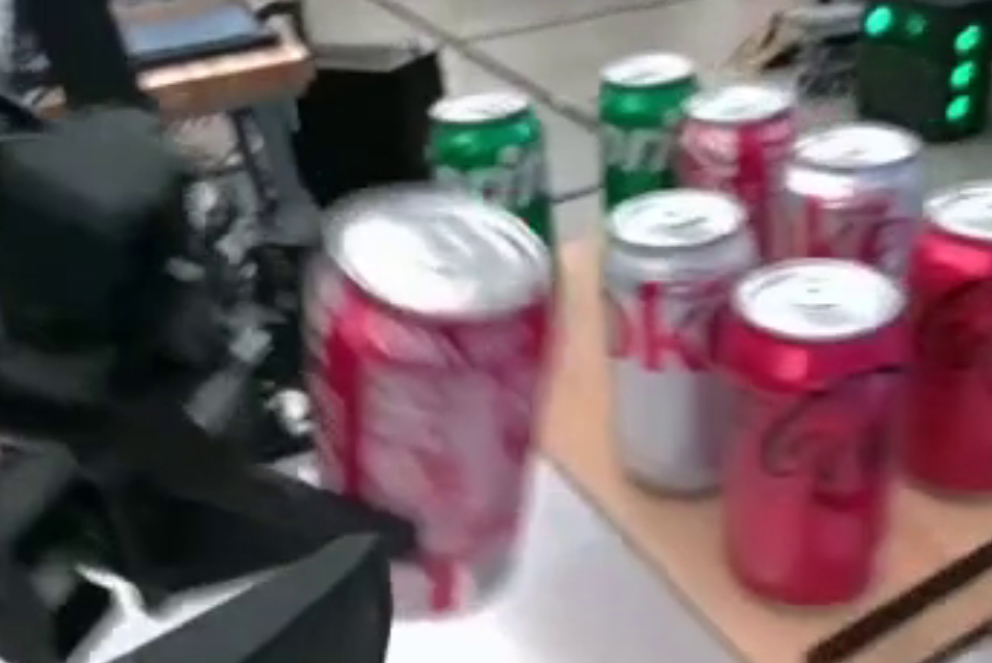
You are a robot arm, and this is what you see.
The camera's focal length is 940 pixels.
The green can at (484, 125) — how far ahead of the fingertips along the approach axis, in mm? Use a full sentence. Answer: Counting only the direction the gripper points, the green can at (484, 125) is ahead of the jaw tips by 439mm.
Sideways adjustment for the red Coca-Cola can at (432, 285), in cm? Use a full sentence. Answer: With respect to the gripper tips, the lateral displacement of the red Coca-Cola can at (432, 285) is 5.5cm left.
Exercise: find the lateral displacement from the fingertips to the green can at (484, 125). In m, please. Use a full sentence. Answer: I need to move sideways to line up with the green can at (484, 125), and the move is 0.084m left.
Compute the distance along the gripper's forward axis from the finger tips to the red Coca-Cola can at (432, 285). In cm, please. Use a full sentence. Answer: In the gripper's forward direction, the gap from the tips to the red Coca-Cola can at (432, 285) measures 12.5cm.
